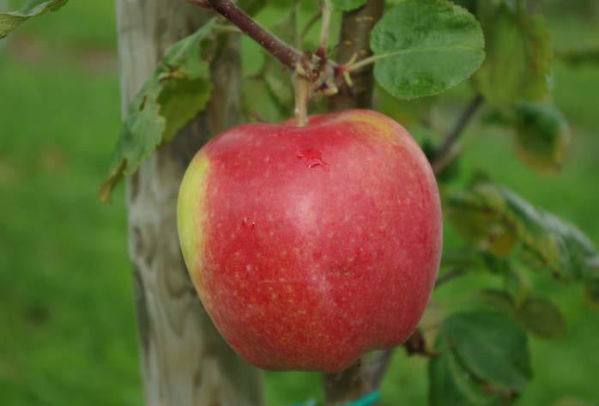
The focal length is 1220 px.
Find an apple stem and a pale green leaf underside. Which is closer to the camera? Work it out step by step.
Apple stem: pixel (301, 96), depth ≈ 37.3 cm
Pale green leaf underside: pixel (163, 106), depth ≈ 42.8 cm
Comparison: 37.3 < 42.8
Answer: apple stem
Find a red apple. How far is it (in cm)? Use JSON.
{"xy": [311, 239], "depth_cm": 35.1}
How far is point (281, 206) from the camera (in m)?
0.35
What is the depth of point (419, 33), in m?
0.38
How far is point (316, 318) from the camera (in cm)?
36.0
